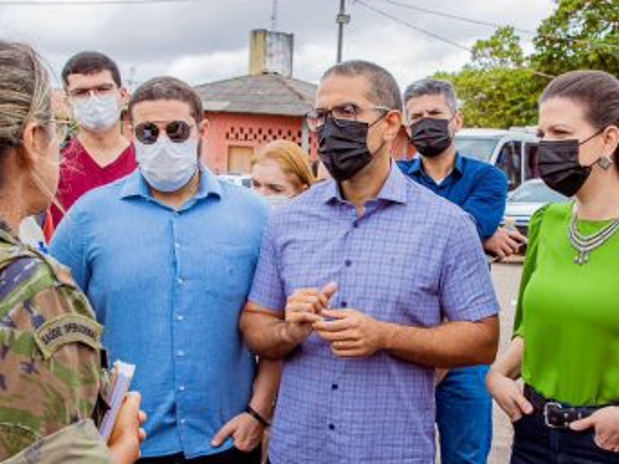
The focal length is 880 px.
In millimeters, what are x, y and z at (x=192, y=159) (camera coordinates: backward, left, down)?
(-3076, 396, -242)

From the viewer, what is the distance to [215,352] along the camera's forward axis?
9.55 ft

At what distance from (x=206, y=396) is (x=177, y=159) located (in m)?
0.80

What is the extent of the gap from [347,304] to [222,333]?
0.48m

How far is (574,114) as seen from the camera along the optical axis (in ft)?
9.22

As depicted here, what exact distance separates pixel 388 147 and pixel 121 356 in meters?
1.11

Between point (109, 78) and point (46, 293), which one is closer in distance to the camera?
point (46, 293)

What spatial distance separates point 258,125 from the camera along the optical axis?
34462 mm

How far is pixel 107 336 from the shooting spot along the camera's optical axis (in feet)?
9.64

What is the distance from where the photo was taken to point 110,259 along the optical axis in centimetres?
291

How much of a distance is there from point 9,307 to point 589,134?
1882mm

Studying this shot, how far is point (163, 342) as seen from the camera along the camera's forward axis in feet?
9.45

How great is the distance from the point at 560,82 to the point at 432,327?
0.97 meters

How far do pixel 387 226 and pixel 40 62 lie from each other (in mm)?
1201

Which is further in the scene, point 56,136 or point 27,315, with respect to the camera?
point 56,136

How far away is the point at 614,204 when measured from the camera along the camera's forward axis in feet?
8.71

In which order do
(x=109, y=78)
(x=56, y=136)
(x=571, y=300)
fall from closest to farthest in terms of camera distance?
(x=56, y=136), (x=571, y=300), (x=109, y=78)

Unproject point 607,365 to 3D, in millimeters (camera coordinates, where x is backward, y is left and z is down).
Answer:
(-2492, -865, 387)

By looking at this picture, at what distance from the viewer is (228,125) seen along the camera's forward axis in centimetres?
3432

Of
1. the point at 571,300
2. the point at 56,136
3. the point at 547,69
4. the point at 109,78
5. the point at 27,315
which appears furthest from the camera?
the point at 547,69

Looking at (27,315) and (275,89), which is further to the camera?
(275,89)

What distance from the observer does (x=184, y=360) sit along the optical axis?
2875 mm

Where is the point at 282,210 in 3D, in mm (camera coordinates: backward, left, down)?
(-2970, 87, -69)
